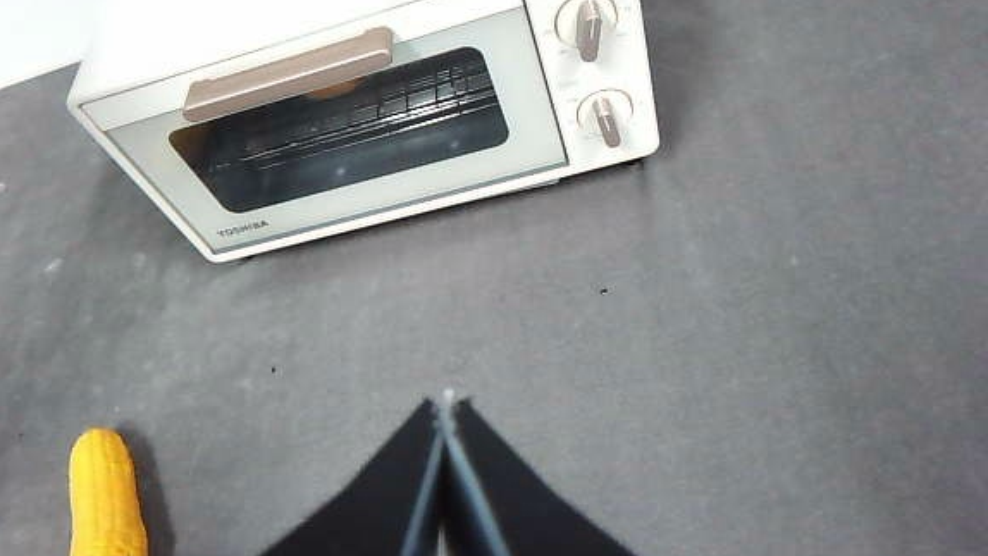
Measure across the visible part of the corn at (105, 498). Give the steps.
Real span ~ 4.1 cm
Edge pixels: (71, 498), (136, 498)
Apparent span = 136 - 71 = 65 px
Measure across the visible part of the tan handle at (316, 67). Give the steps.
Real span ~ 12.9 cm
Edge pixels: (184, 107), (390, 45)
Apparent span = sqrt((390 - 184)**2 + (107 - 45)**2) = 215 px
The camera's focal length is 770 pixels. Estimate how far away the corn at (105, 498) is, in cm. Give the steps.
Depth = focal length * real span / apparent span = 770 * 4.1 / 65 = 48.6 cm
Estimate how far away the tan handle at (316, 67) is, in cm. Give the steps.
Depth = focal length * real span / apparent span = 770 * 12.9 / 215 = 46.2 cm
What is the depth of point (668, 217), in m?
0.549
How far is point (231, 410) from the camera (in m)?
0.561
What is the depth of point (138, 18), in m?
0.516
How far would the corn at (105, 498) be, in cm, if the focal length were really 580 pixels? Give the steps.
Depth = focal length * real span / apparent span = 580 * 4.1 / 65 = 36.6 cm
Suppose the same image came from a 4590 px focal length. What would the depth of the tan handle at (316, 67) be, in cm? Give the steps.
Depth = focal length * real span / apparent span = 4590 * 12.9 / 215 = 275.4 cm
